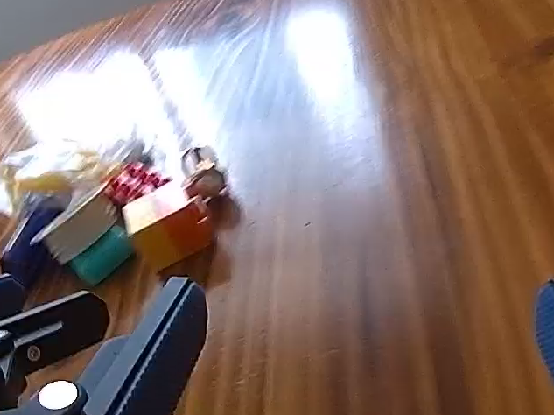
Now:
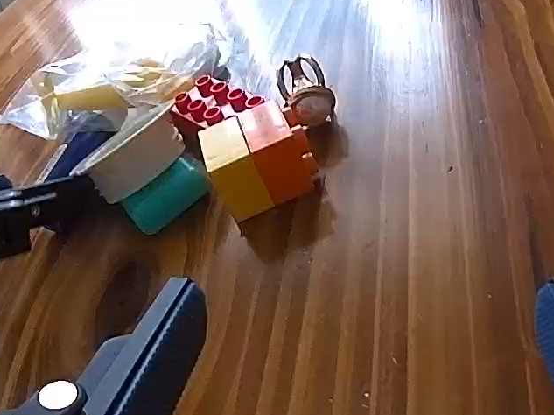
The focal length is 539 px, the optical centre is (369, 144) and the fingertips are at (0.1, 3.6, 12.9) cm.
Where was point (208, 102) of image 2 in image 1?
[133, 184]
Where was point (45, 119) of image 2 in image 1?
[9, 199]
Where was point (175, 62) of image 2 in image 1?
[107, 152]
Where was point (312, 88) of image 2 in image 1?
[207, 170]
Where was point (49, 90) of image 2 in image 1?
[11, 177]
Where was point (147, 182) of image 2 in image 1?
[88, 246]
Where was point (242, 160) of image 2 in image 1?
[153, 226]
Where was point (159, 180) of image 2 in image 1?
[97, 244]
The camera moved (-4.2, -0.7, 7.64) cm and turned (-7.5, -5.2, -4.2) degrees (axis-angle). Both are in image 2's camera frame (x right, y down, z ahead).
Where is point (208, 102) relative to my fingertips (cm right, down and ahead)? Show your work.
In image 1: (133, 184)
Lens distortion: too large to triangulate
Estimated depth: about 25.8 cm
Right of the camera: about -8.0 cm
Down from the camera: about -2.1 cm
Offset = (right, down, depth) - fingertips = (-8.0, -2.1, 25.8) - (0.1, 3.6, 12.9) = (-8.1, -5.7, 12.9) cm
Between the fingers? no
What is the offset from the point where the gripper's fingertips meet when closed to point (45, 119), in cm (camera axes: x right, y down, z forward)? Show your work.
In image 1: (9, 199)
Lens distortion: too large to triangulate
Estimated depth: about 25.1 cm
Right of the camera: about -17.3 cm
Down from the camera: about -1.4 cm
Offset = (right, down, depth) - fingertips = (-17.3, -1.4, 25.1) - (0.1, 3.6, 12.9) = (-17.4, -5.0, 12.2) cm
Between the fingers? no
